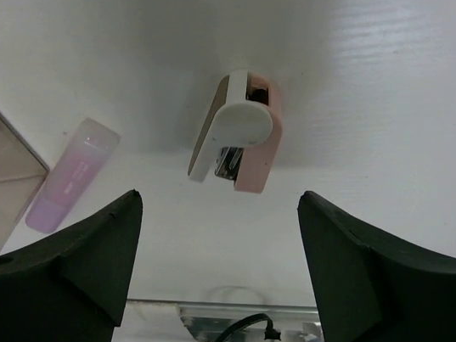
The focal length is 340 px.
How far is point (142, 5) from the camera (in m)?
0.138
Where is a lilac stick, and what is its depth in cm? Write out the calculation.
Pixel: (72, 174)
Opposite edges: (54, 168), (86, 189)
Apparent span = √((86 - 54)² + (189 - 168)²) = 38 px
Actual span ≈ 2.3 cm
Depth = focal length · actual span / apparent span = 340 · 2.3 / 38 = 20.6 cm
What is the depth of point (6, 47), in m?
0.159
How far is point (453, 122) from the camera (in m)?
0.160
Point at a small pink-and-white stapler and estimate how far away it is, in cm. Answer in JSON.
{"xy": [236, 132], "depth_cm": 14.6}
